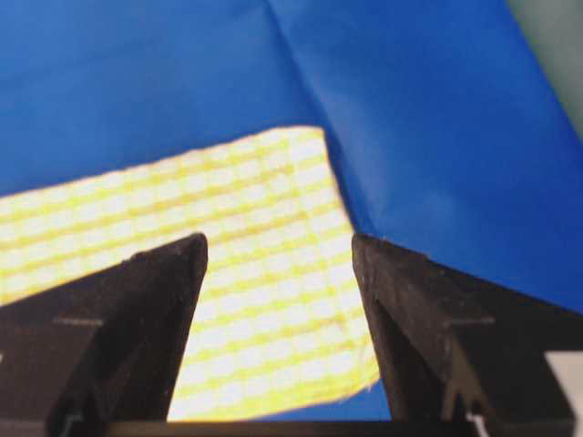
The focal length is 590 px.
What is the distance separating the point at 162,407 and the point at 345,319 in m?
0.18

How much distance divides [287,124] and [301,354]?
125mm

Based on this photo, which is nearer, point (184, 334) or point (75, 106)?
point (184, 334)

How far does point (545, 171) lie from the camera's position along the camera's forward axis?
1.049ft

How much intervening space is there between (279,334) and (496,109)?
0.18 m

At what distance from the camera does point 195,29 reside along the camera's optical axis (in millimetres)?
345

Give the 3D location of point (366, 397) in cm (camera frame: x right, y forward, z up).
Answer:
(3.7, 27.7, -8.0)

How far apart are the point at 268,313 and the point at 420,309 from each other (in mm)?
188

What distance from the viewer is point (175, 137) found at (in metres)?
0.32

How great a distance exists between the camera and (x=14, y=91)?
326 mm

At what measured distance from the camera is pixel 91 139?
1.041 ft

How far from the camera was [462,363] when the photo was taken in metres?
0.09

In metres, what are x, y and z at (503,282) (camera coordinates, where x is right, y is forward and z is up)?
(0.109, 0.298, -0.028)

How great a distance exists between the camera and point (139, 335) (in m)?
0.10

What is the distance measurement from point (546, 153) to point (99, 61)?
0.831 ft

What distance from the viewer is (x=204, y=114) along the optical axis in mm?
326

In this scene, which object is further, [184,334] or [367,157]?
[367,157]

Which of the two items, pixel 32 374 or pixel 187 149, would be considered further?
pixel 187 149

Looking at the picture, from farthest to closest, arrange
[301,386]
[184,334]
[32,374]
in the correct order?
[301,386]
[184,334]
[32,374]

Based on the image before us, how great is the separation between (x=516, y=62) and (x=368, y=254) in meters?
0.26

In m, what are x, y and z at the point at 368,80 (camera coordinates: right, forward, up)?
(0.046, 0.336, 0.083)

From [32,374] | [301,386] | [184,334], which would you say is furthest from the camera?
[301,386]

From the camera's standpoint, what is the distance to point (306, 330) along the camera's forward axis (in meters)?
0.28
